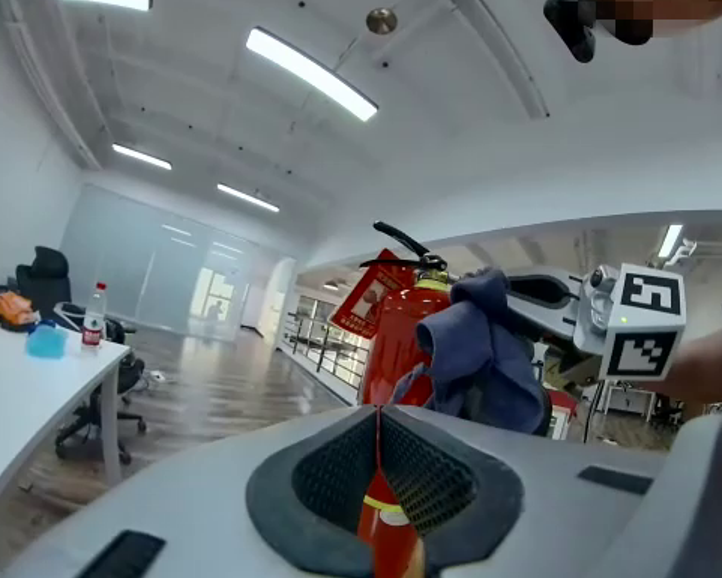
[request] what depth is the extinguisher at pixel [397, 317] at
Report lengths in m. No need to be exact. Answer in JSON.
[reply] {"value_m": 0.25}
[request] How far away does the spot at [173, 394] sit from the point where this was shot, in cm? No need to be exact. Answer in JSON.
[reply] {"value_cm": 179}
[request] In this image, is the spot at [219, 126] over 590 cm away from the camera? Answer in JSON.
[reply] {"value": false}
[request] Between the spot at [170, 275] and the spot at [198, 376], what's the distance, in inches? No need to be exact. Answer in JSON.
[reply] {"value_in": 104}
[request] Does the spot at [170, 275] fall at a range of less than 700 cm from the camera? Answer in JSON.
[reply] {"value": true}
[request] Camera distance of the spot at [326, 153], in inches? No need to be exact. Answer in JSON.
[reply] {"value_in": 141}
